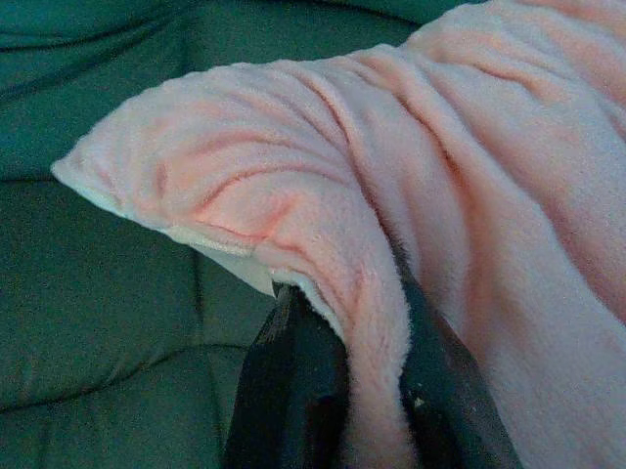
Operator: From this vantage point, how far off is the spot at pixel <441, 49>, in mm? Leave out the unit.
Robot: 138
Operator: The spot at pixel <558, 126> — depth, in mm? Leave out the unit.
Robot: 104
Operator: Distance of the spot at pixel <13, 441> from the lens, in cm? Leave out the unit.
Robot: 33.4
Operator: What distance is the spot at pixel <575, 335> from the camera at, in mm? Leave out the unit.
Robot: 74
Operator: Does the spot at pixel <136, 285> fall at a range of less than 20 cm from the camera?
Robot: no
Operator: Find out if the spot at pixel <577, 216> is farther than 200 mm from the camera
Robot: no
